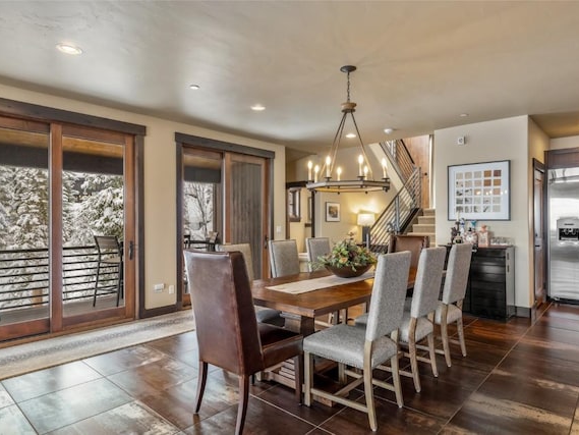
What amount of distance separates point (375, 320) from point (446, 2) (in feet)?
6.45

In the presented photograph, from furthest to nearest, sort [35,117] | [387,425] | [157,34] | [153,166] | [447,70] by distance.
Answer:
[153,166]
[35,117]
[447,70]
[157,34]
[387,425]

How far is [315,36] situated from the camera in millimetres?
2687

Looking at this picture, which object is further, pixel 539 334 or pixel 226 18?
pixel 539 334

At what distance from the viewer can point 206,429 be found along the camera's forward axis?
89.6 inches

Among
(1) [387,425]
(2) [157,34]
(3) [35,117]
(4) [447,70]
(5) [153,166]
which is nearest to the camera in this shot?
(1) [387,425]

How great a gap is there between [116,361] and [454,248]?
3112mm

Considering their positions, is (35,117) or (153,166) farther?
(153,166)

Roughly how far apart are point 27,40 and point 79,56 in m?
0.35

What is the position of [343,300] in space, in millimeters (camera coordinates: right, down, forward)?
(364, 554, 2503)

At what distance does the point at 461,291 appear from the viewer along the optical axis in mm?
3300

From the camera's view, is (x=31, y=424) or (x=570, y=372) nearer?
(x=31, y=424)

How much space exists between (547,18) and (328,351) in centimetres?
263

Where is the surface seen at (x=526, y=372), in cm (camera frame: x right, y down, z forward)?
(194, 126, 301)

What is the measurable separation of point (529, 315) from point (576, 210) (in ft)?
6.05

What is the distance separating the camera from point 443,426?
2.24 meters

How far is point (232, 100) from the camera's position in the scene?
4.19 meters

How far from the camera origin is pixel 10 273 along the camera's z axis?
3.90 metres

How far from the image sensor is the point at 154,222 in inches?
193

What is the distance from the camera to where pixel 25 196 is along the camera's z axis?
396 centimetres

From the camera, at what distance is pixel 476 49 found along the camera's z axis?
2.88m

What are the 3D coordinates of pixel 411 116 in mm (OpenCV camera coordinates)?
(1575, -1298, 4776)

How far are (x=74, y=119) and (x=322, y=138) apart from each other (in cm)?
348
